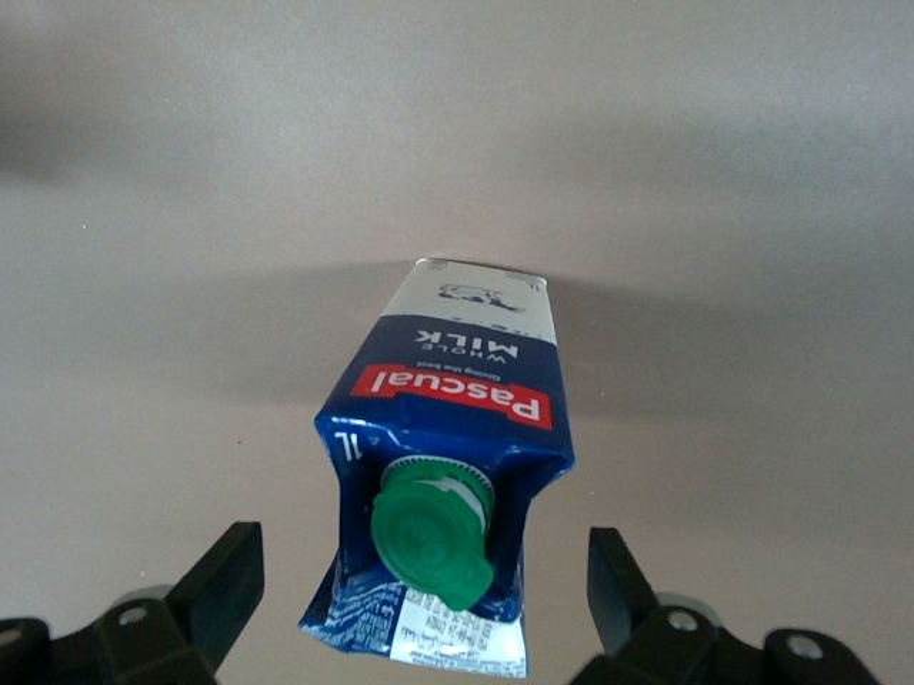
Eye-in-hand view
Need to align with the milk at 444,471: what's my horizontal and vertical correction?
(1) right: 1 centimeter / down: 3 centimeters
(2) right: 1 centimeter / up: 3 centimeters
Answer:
(2)
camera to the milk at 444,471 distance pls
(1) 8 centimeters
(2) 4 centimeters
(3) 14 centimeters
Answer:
(3)
